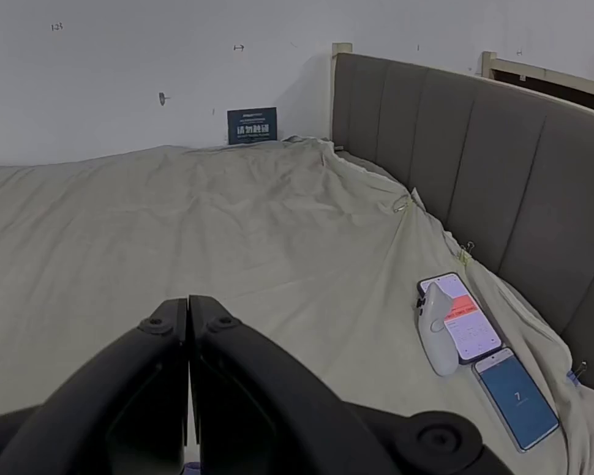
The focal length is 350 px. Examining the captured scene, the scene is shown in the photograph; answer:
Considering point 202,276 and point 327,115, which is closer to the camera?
point 202,276

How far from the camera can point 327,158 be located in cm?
97.3

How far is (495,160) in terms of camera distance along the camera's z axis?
1.751ft

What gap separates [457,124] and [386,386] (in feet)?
1.519

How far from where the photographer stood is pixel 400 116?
777 millimetres

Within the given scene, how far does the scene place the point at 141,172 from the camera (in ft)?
2.965

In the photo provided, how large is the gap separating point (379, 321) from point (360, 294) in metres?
0.058

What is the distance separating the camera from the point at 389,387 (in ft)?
1.397

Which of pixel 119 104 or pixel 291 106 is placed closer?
pixel 119 104

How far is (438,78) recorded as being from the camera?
637 millimetres

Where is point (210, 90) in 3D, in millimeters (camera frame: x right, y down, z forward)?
(-280, -489, 1065)

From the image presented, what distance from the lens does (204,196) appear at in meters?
0.797

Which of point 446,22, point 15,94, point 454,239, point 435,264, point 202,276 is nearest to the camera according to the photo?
point 202,276

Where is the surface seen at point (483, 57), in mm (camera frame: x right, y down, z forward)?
(934, -745, 1376)

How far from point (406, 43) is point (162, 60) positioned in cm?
94.6

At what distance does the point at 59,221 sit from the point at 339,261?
59.3cm

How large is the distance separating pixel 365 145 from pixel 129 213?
0.645m

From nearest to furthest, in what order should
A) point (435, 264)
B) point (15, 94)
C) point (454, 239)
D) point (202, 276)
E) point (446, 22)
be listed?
point (202, 276) < point (435, 264) < point (454, 239) < point (15, 94) < point (446, 22)

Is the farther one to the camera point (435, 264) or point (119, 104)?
point (119, 104)

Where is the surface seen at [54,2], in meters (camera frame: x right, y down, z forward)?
(-0.739, -0.726, 0.717)

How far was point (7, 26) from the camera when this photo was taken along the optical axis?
0.691 m

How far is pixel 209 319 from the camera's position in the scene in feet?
0.311

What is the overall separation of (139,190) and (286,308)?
0.524m
